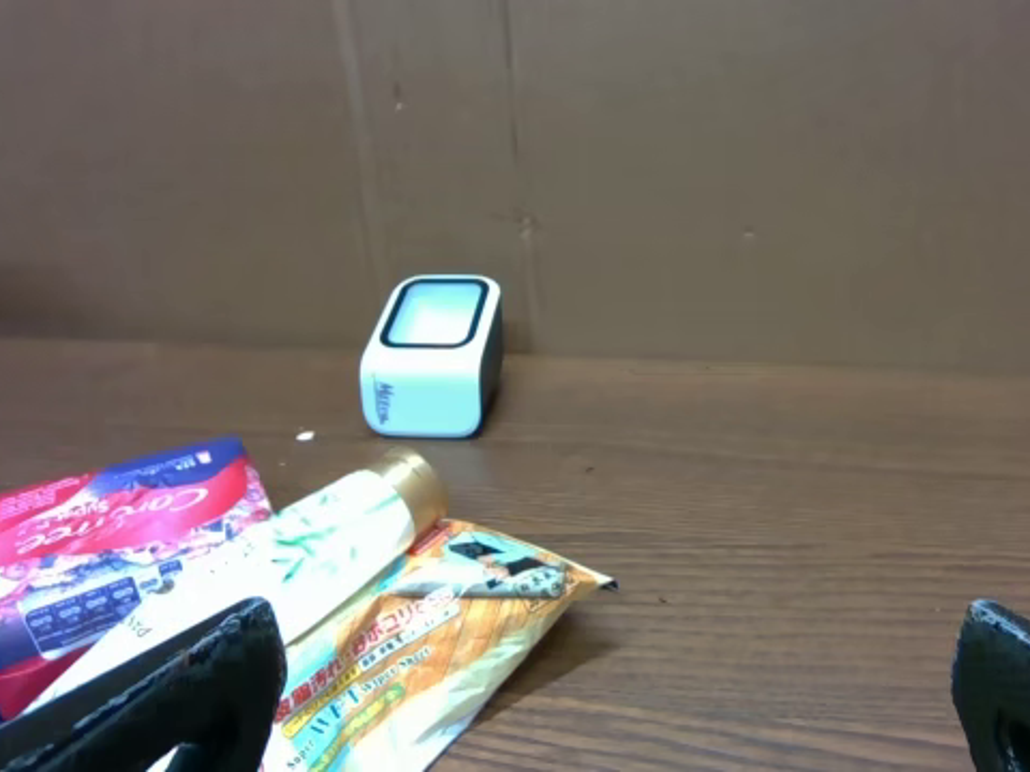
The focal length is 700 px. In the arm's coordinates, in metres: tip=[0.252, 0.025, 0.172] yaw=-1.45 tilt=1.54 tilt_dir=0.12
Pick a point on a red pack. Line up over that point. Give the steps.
Red pack: pixel (78, 543)
Where the gripper would land: below the picture
Error right in the picture: about -0.249 m
Error up in the picture: about 0.179 m
Picture right, in the arm's axes = (cos(yaw), sin(yaw)) = (cos(-1.45), sin(-1.45)) = (0.121, -0.993)
Picture up, in the arm's axes = (-sin(yaw), cos(yaw)) = (0.993, 0.121)
Move = error right * picture right + error up * picture up = -0.249 * (0.121, -0.993) + 0.179 * (0.993, 0.121) = (0.148, 0.269) m
Target = tip + move = (0.252, 0.025) + (0.148, 0.269) = (0.400, 0.294) m
Distance to move = sqrt(0.148^2 + 0.269^2) = 0.307 m
Lined up before moving (within 0.02 m)? 0.307 >= 0.02, so no
